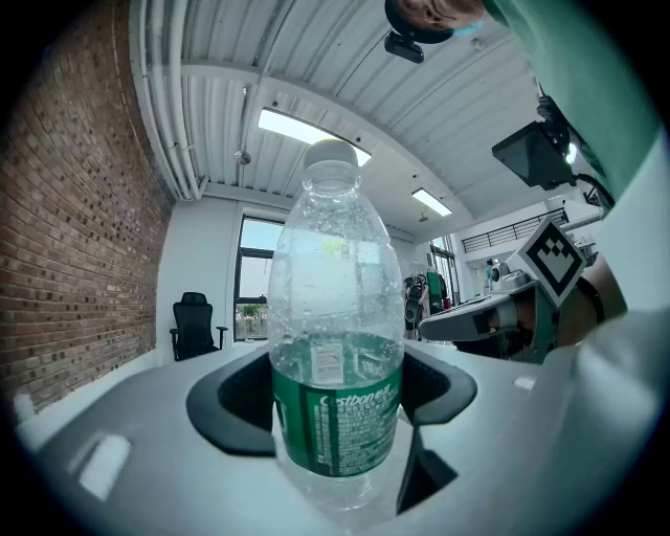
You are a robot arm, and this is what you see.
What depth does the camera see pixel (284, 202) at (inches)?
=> Roughly 105 in.
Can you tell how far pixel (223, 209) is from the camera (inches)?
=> The camera is 86 in from pixel (223, 209).
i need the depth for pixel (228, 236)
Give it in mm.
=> Looks like 2177 mm.
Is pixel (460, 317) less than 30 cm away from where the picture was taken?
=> yes
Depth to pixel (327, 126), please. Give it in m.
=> 1.44 m from the camera.
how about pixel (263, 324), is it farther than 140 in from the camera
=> no
